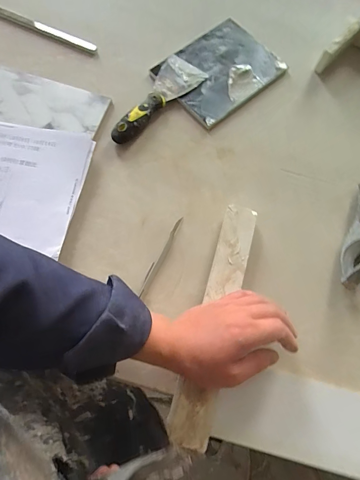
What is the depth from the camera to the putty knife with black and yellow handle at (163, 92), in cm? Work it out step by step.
Opposite edges: (111, 137), (196, 67)
Real span across the line of sight: about 17.7 cm
Span in pixels = sqrt((196 - 111)^2 + (137 - 67)^2) = 110 px
Focal length: about 310 px
Depth = focal length * real span / span in pixels = 310 * 17.7 / 110 = 49.9 cm
